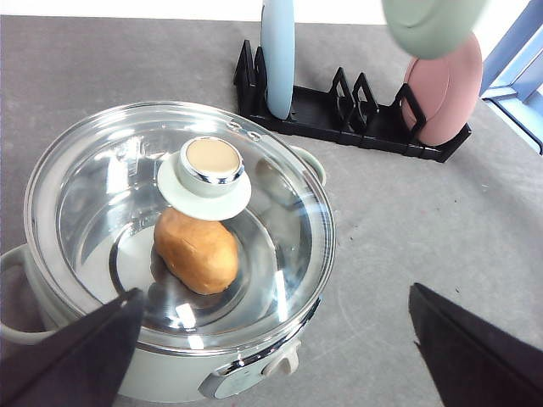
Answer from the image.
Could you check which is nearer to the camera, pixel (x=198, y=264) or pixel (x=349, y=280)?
pixel (x=198, y=264)

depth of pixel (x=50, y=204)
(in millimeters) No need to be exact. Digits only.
284

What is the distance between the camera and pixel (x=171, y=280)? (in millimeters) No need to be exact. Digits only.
378

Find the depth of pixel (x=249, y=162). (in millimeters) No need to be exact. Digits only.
394

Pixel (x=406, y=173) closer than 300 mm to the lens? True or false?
False.

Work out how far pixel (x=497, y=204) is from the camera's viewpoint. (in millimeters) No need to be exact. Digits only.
718

